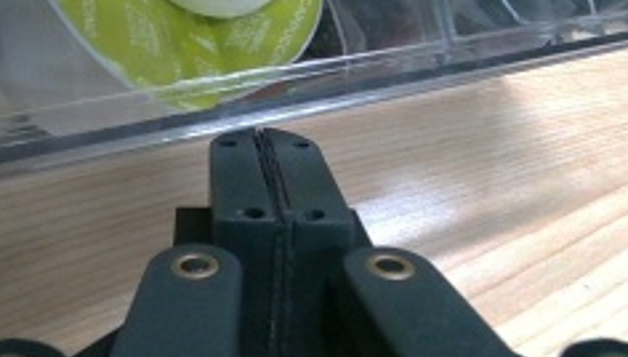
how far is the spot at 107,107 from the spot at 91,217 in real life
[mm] 76
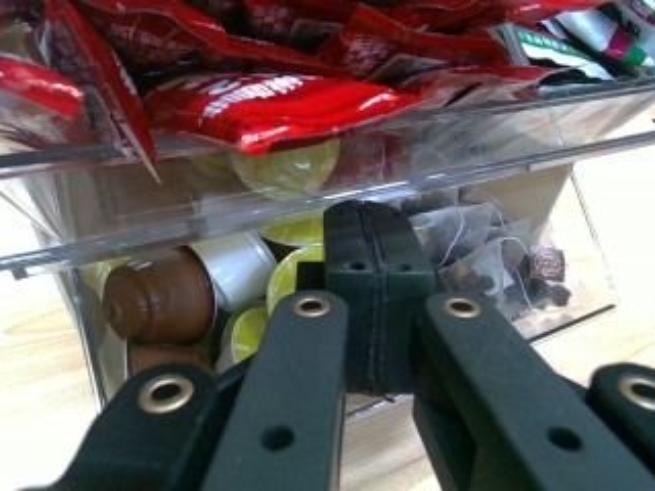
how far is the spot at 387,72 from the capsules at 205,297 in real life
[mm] 139
